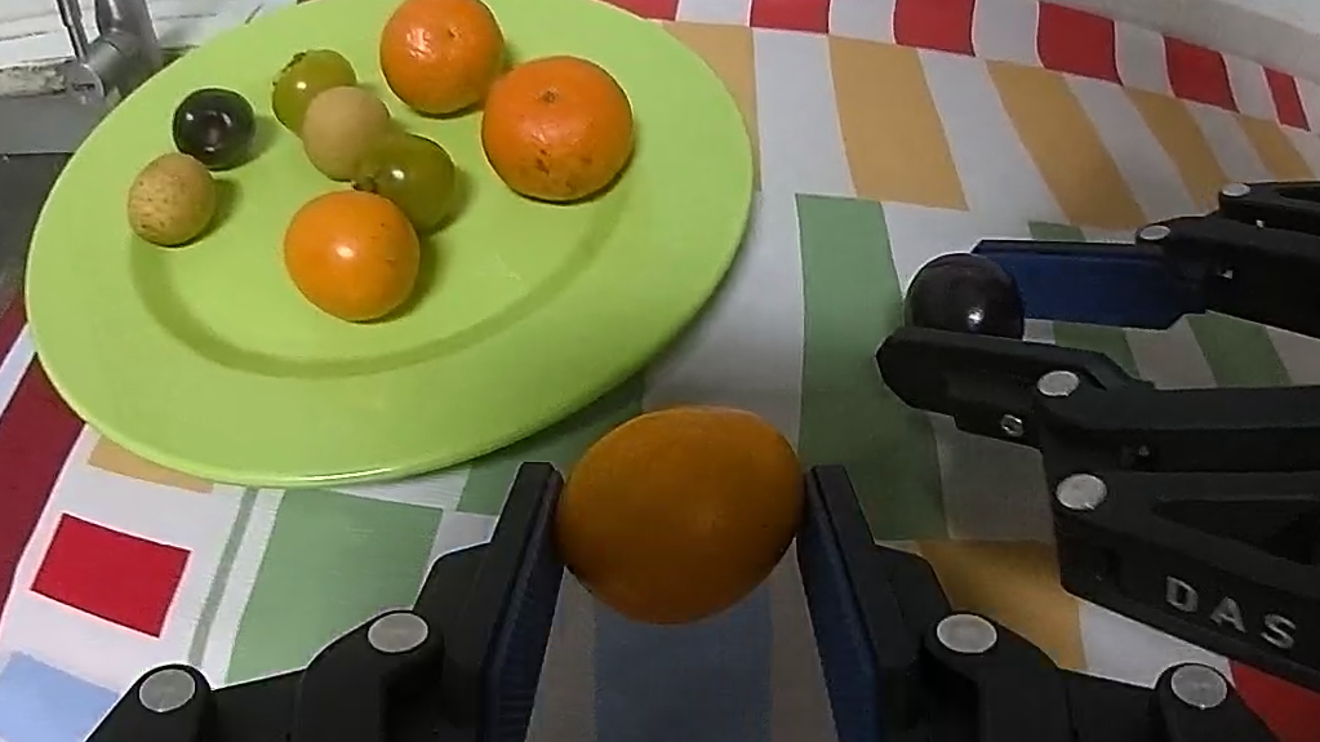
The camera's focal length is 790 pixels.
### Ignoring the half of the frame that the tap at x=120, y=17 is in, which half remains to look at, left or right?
right

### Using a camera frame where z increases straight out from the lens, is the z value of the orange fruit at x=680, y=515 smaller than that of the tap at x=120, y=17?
yes

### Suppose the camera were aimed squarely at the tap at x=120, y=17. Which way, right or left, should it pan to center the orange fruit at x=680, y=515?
right

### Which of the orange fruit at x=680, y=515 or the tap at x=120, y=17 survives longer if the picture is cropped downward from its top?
the orange fruit

